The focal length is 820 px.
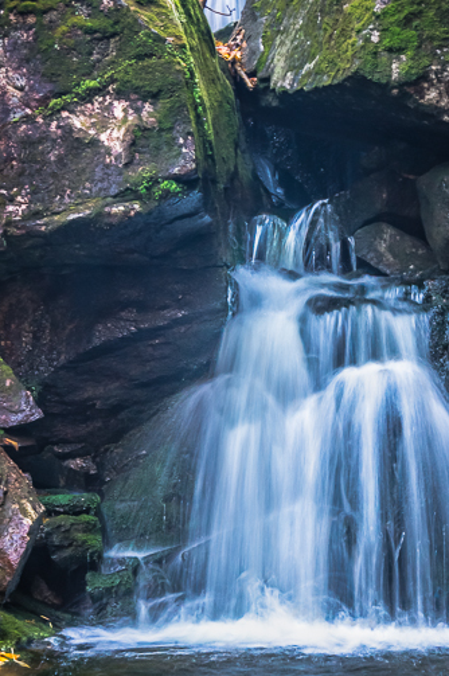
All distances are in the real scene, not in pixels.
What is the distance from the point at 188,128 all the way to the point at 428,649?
250 inches

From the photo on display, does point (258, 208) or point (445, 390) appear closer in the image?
point (445, 390)

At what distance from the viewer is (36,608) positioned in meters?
8.64

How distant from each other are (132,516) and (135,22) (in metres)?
5.96

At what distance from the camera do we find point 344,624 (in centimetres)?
842

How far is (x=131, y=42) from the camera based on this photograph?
1009 centimetres

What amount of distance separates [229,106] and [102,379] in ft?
14.3

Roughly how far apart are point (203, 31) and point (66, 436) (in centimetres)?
599

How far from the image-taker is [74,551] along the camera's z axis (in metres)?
9.21

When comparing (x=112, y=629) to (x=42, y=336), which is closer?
(x=112, y=629)

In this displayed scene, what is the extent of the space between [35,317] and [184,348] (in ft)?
6.50

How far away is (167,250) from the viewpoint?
10.5m

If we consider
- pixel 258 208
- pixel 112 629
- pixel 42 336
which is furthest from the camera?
pixel 258 208

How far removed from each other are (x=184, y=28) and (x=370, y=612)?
7577 mm

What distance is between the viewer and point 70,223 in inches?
373

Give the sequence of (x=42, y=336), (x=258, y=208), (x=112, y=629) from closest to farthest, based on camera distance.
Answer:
(x=112, y=629) → (x=42, y=336) → (x=258, y=208)

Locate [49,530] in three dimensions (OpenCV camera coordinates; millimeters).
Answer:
(-2015, 2213, 9275)

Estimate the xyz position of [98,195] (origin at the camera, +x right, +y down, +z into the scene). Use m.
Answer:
(-1.41, -1.58, 9.55)

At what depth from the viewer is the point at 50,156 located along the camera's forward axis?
31.7 ft

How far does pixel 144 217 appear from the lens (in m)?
9.65

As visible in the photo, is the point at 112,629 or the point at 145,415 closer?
the point at 112,629

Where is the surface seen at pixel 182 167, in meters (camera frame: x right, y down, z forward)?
(-0.48, -1.92, 9.68)

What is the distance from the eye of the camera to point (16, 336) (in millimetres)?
10600
